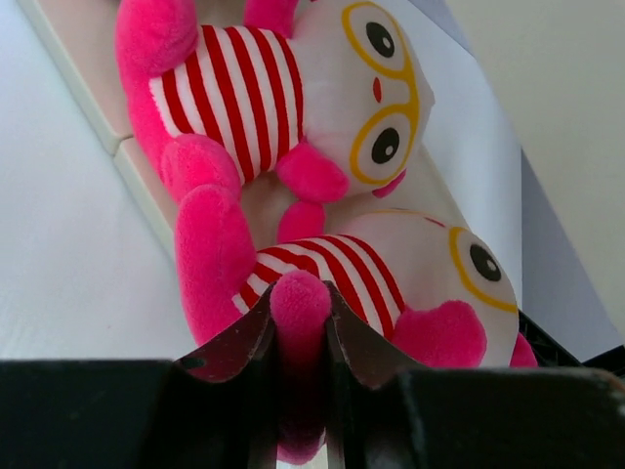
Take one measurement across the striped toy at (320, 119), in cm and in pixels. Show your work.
Actual span ≈ 17.1 cm
Edge pixels: (130, 119), (427, 119)
Apparent span = 427 − 130 = 297 px
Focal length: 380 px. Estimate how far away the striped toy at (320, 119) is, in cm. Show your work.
Depth = focal length × actual span ÷ apparent span = 380 × 17.1 ÷ 297 = 21.9 cm
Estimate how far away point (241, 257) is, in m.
0.163
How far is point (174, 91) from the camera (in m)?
0.179
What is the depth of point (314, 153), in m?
0.212
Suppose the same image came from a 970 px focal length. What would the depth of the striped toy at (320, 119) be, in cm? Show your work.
Depth = focal length × actual span ÷ apparent span = 970 × 17.1 ÷ 297 = 55.8 cm
